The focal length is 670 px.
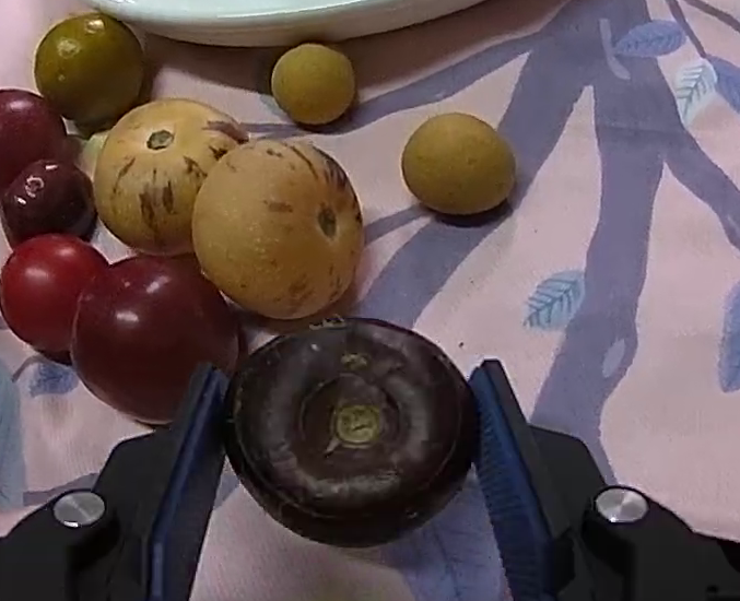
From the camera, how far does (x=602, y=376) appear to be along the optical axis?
14.7 centimetres

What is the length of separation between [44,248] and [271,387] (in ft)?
0.294

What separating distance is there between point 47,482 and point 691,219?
18.0 centimetres

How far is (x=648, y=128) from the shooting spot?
0.177 m

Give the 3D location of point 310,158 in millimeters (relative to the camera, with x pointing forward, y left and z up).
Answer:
(151, 14, 32)

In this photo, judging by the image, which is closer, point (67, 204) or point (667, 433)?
point (667, 433)

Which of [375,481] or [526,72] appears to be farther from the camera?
[526,72]

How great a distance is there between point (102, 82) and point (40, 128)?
27 millimetres

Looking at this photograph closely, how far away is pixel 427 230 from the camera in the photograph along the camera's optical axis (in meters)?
0.177

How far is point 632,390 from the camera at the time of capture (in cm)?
14.4

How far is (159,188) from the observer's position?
16.1 cm

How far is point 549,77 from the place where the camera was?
19.1cm

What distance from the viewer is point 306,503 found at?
105 mm

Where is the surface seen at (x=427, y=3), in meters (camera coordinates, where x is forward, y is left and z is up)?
(0.184, -0.018, 0.087)

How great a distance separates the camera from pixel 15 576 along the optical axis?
2.59 inches

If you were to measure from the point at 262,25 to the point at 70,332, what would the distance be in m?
0.103

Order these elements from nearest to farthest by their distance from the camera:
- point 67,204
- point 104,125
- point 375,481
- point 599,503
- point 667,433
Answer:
point 599,503
point 375,481
point 667,433
point 67,204
point 104,125
